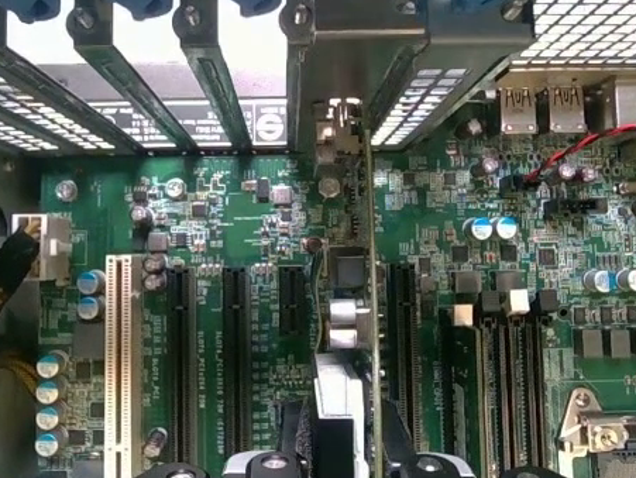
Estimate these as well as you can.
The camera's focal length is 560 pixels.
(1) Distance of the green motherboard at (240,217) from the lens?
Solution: 21.1 centimeters
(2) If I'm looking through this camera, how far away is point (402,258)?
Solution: 21.4 centimeters
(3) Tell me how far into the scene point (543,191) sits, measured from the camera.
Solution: 21.7 centimeters
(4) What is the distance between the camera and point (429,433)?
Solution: 21.2 centimeters
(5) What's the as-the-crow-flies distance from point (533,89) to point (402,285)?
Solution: 8.6 centimeters
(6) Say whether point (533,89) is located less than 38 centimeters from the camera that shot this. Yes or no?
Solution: yes
